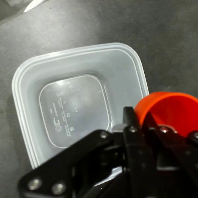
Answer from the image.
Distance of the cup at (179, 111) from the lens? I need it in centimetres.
18.4 centimetres.
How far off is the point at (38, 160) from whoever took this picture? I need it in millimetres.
233 millimetres.
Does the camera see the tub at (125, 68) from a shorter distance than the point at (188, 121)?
No.
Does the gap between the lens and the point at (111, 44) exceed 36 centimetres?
No.
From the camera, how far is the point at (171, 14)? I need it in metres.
0.411 metres.
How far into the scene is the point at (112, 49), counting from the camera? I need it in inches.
10.7 inches.
